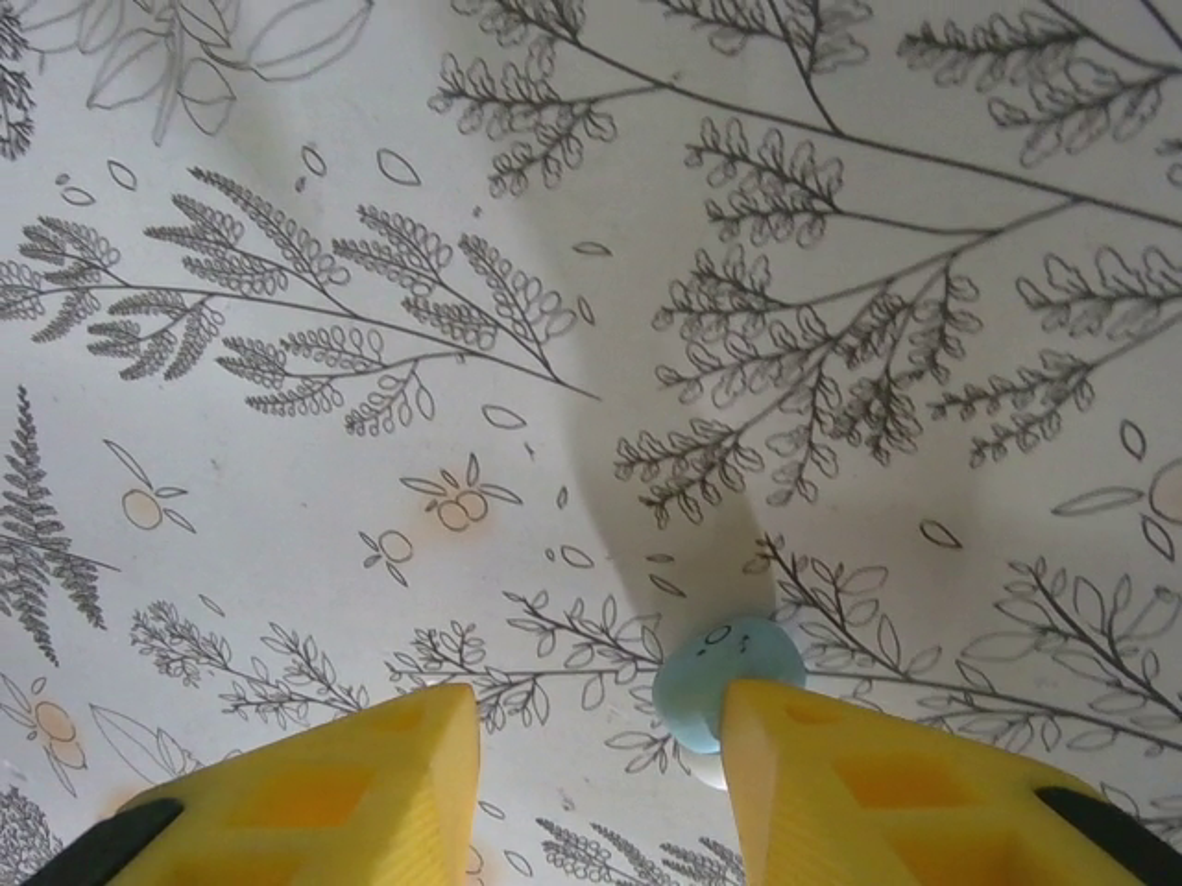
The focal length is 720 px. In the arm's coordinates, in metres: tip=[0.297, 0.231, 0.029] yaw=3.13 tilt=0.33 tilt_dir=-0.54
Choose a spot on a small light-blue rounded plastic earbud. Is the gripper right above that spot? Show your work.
Small light-blue rounded plastic earbud: at (748, 646)
Spot straight below the gripper: (638, 643)
Offset right in the image ≈ 0.016 m
Offset up in the image ≈ 0.004 m
Image right, in the arm's axes = (cos(yaw), sin(yaw)) = (cos(3.13), sin(3.13)) = (-1.000, 0.012)
Image up, in the arm's axes = (-sin(yaw), cos(yaw)) = (-0.012, -1.000)
Move = offset right × image right + offset up × image up = 0.016 × (-1.000, 0.012) + 0.004 × (-0.012, -1.000) = (-0.016, -0.004) m
Goal = tip + move = (0.297, 0.231) + (-0.016, -0.004) = (0.281, 0.227) m
Distance to move = √((-0.016)² + (-0.004)²) = 0.016 m
Lined up (within 0.02 m)? 0.016 < 0.02, so yes
